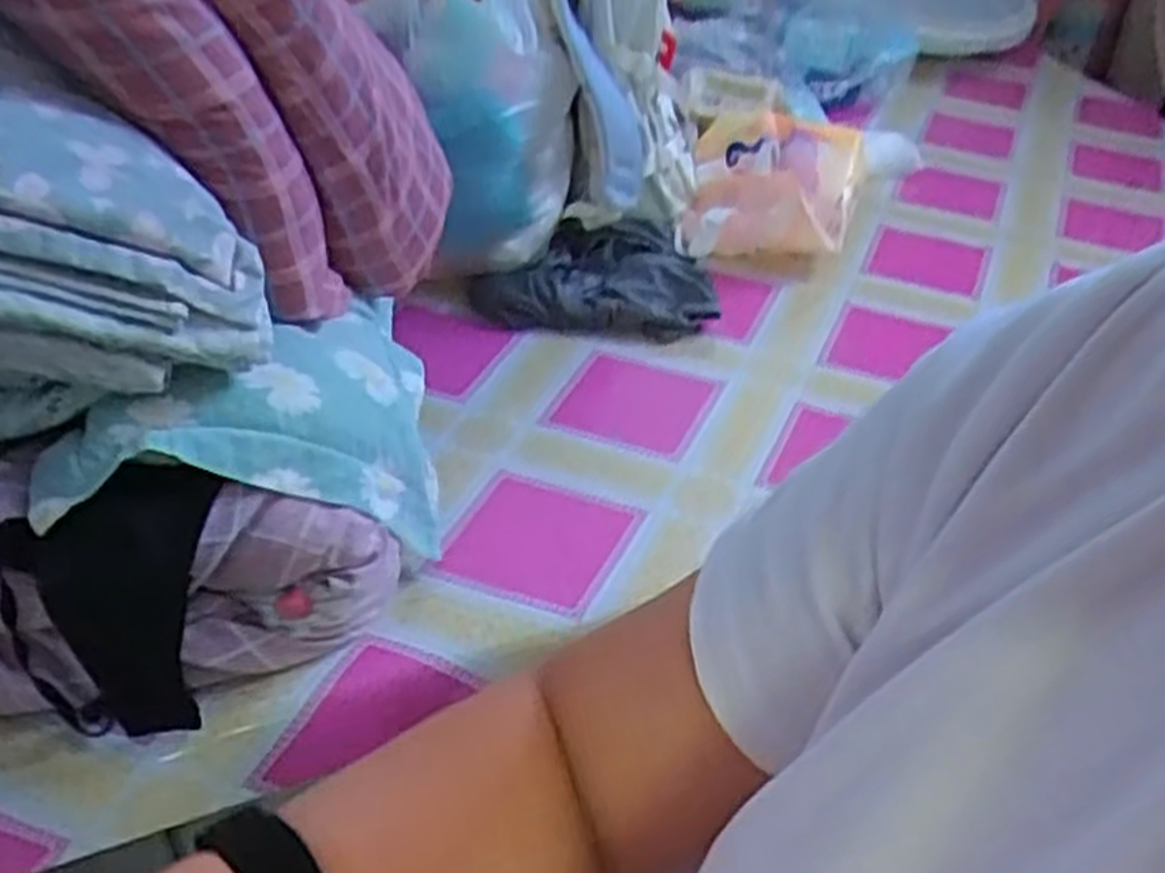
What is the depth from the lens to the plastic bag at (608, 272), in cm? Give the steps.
Edges: (467, 281), (719, 304)
Real size across the view ≈ 30.4 cm
Apparent size = √((719 − 467)² + (304 − 281)²) = 253 px
Focal length ≈ 1050 px
Depth = focal length × real size ÷ apparent size = 1050 × 30.4 ÷ 253 = 126.2 cm
